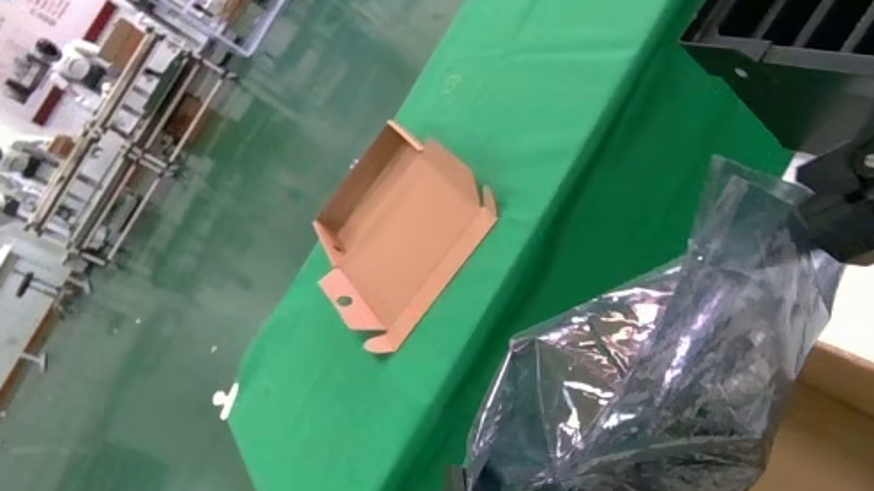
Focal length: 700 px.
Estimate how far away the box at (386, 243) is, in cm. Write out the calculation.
Real size ≈ 30.0 cm
Edge pixels: (335, 310), (454, 156)
Apparent size = √((454 − 335)² + (310 − 156)²) = 195 px
Distance = focal length × real size / apparent size = 700 × 30.0 / 195 = 107.7 cm
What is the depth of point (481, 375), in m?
0.879
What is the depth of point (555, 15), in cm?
109.3
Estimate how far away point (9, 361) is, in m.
7.450
